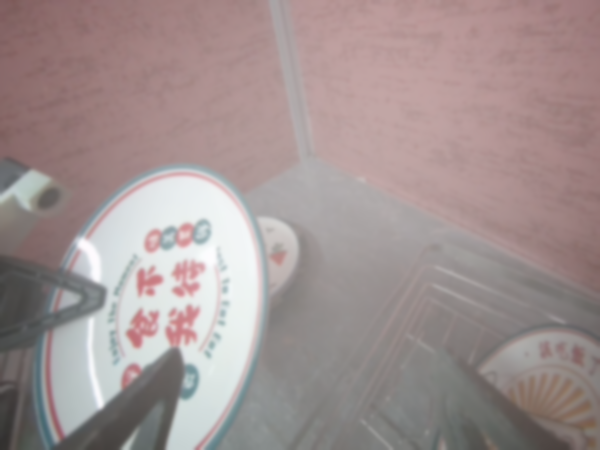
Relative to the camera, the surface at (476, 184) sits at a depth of 42.1 cm.
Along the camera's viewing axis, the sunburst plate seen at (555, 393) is 19.0 cm out.
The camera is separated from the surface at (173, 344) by 17.6 cm.
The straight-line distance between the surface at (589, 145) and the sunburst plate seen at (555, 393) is 26.7 cm.
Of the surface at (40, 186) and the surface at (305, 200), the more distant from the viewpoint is the surface at (305, 200).
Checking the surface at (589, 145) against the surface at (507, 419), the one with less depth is the surface at (507, 419).
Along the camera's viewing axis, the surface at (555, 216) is 35.1 cm out.
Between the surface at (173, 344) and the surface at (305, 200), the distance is 46.9 cm.
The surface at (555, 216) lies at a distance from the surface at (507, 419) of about 42.5 cm.
